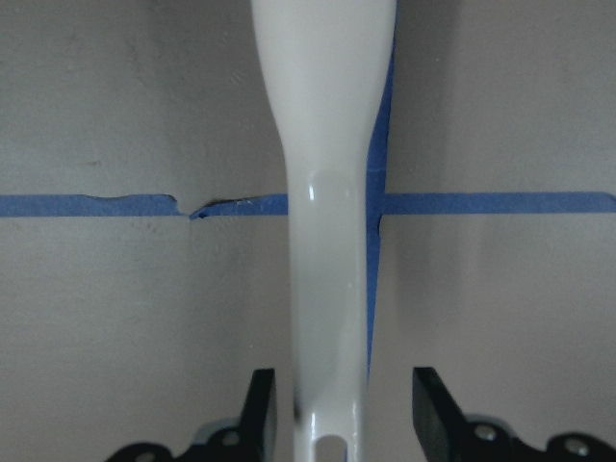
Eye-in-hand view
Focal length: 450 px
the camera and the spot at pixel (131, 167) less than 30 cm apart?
yes
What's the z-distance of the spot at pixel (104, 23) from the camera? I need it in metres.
approximately 0.161 m
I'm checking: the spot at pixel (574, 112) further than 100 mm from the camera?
yes
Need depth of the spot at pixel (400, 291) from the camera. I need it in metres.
approximately 0.212 m
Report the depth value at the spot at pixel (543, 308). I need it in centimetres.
approximately 21.9 cm
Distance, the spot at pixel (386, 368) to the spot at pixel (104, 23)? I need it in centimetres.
approximately 19.8 cm
